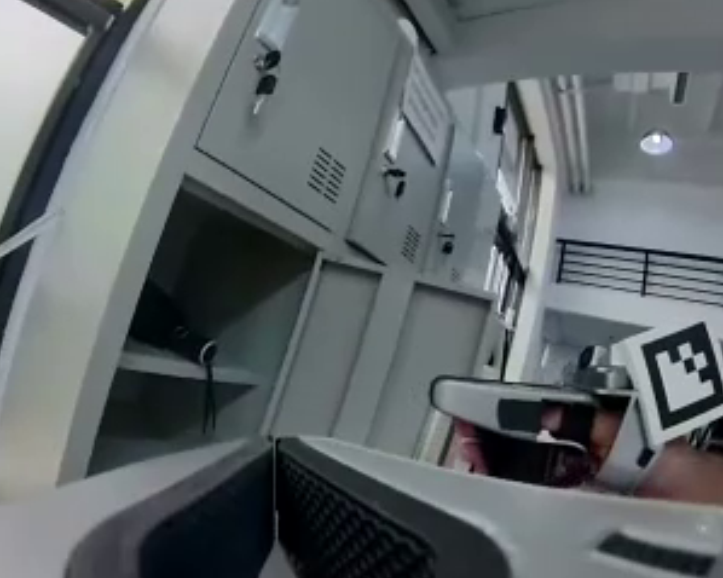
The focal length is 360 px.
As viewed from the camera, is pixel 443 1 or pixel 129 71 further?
pixel 443 1

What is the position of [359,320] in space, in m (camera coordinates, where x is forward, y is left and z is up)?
(0.509, 0.003, -0.043)

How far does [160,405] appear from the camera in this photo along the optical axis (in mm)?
656

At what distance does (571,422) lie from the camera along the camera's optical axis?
224mm

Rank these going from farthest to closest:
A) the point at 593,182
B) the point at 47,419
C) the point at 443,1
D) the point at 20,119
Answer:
the point at 593,182
the point at 443,1
the point at 20,119
the point at 47,419

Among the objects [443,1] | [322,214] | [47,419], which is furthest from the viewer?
[443,1]

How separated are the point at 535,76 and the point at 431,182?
1.316 m

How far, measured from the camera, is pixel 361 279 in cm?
51.9

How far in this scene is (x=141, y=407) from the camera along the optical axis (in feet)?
2.254

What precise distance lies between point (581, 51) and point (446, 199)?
1.232 metres

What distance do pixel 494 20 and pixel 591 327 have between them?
5.325 m

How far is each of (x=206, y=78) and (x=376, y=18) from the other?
38.8cm

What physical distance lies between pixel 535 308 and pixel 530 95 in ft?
9.780

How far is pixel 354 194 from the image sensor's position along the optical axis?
22.56 inches

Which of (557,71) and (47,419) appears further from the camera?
(557,71)

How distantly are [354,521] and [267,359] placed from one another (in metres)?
0.496

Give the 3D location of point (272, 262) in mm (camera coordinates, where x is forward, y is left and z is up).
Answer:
(602, 150, 45)

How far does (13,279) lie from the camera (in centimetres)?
61.6

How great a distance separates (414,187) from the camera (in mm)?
728

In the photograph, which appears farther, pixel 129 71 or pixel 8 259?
pixel 8 259

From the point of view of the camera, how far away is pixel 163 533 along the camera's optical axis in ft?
0.187

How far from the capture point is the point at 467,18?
163.6 centimetres

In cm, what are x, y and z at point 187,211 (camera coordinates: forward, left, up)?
(72.4, 37.8, 17.1)
